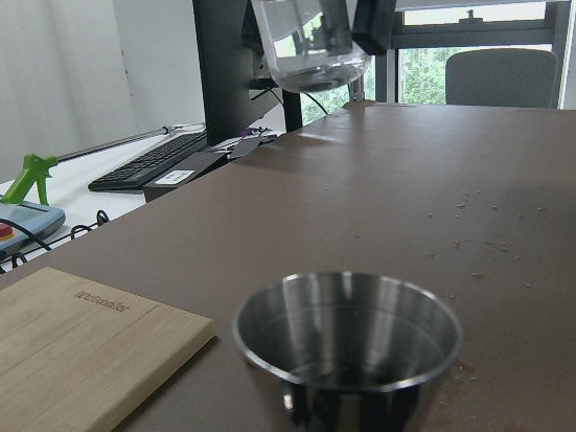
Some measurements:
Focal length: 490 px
Operator: Point <371, 268> — depth, in feet?
Robot: 1.7
Operator: What depth would a depth sensor at the camera report for point <83, 113>, in feet?
Robot: 7.8
Operator: Depth of point <517, 202> from the viewer, in feet?
Robot: 2.1
Operator: Depth to point <48, 73>, please. (Unit: feet)
Robot: 7.7
Operator: I wonder if point <566, 317> is further away from the camera than point <105, 54>. Answer yes or no.
Robot: no
Operator: Point <77, 134> is how far from the camera, in feet?
Robot: 8.0
